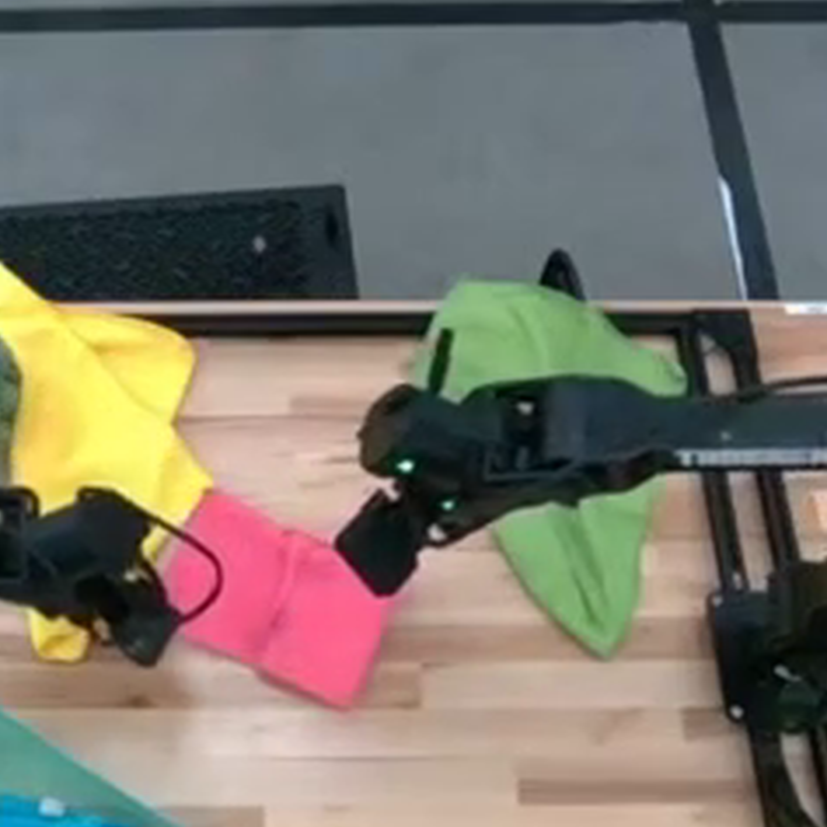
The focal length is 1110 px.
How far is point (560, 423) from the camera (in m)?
0.709
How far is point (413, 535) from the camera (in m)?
0.863
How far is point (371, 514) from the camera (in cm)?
84.3
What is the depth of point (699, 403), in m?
0.695
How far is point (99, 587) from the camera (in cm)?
92.8
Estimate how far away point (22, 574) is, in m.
0.826
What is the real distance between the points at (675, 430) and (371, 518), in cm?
23.7
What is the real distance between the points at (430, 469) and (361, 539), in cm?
10.3
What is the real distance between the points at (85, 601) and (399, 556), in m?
0.268
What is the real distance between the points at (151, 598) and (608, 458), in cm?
39.6
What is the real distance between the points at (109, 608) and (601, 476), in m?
0.439
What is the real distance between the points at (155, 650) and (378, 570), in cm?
20.3
